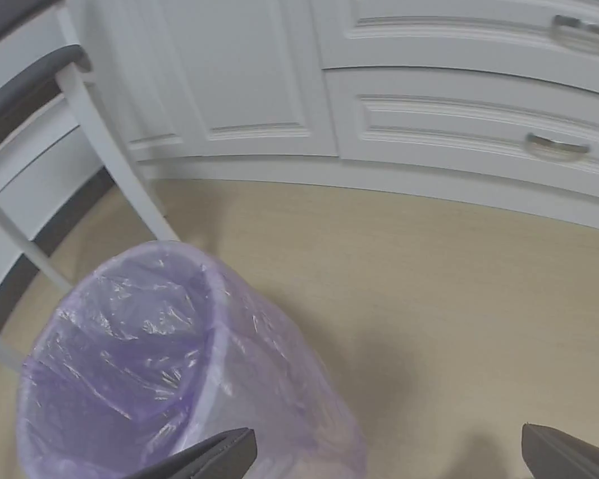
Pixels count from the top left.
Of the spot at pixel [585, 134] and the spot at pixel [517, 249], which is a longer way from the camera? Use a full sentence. Comparing the spot at pixel [517, 249] and the spot at pixel [585, 134], the more distant object is the spot at pixel [517, 249].
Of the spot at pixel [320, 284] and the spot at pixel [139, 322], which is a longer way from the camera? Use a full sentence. Comparing the spot at pixel [139, 322] and the spot at pixel [320, 284], the more distant object is the spot at pixel [320, 284].
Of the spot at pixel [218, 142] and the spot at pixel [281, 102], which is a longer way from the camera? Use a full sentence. Comparing the spot at pixel [281, 102] and the spot at pixel [218, 142], the more distant object is the spot at pixel [218, 142].
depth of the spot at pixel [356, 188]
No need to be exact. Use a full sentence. In this image, the depth of the spot at pixel [356, 188] is roughly 65 cm.
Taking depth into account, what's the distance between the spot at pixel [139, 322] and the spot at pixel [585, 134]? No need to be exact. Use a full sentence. The 3D distance between the spot at pixel [139, 322] and the spot at pixel [585, 134] comes to 64 cm.
